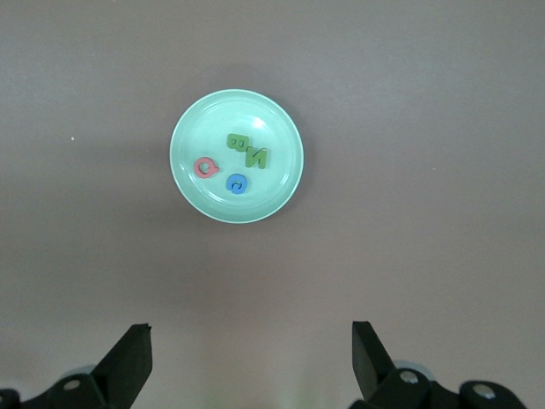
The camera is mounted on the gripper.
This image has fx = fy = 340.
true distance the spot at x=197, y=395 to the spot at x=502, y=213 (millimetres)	623
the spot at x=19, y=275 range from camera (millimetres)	598
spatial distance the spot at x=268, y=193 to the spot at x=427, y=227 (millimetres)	260
